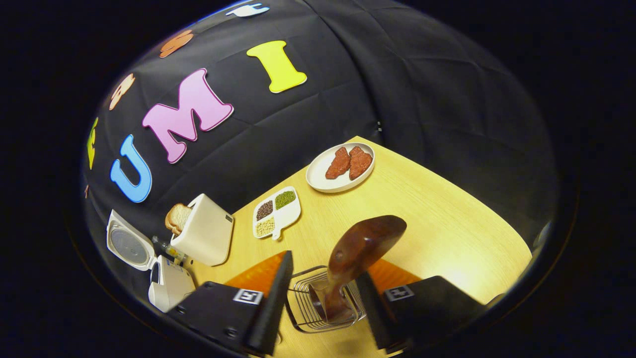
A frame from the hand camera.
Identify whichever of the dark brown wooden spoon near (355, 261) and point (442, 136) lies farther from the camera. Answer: point (442, 136)
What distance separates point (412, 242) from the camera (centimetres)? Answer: 20.5 cm
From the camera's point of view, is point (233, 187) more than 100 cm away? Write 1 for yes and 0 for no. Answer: 0
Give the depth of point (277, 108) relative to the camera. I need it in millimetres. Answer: 550 mm
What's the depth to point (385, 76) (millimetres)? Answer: 516 mm
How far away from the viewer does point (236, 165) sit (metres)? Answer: 0.580 m
